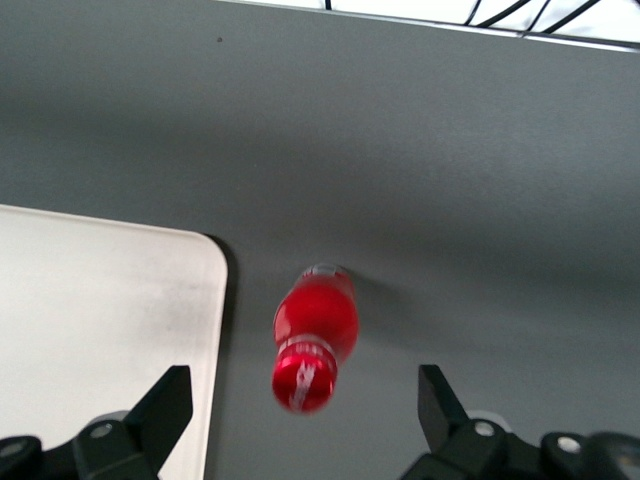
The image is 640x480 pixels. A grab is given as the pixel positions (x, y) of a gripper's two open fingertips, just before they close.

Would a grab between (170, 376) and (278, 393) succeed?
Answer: No

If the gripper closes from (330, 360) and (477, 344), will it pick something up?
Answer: No

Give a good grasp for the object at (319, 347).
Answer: [[258, 346], [359, 361]]

